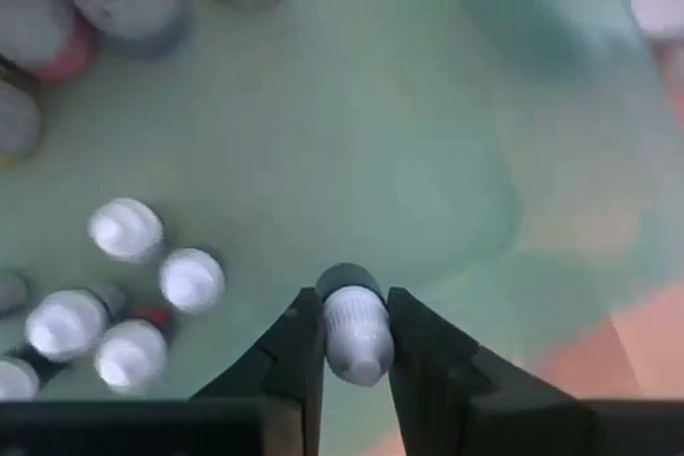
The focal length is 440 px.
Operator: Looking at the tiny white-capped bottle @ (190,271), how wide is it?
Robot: 2.1cm
